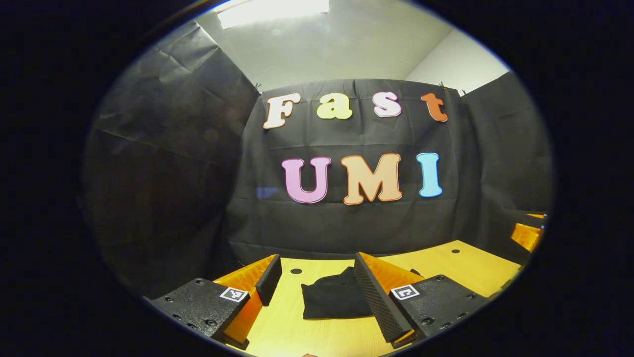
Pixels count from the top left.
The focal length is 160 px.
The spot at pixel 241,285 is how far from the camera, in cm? 7.1 cm
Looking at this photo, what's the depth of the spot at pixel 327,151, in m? 0.881 m
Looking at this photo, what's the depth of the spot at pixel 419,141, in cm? 74.5 cm
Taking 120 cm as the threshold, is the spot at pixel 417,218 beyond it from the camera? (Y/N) N
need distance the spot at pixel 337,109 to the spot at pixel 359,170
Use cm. 46.9 cm
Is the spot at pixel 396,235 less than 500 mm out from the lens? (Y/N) N
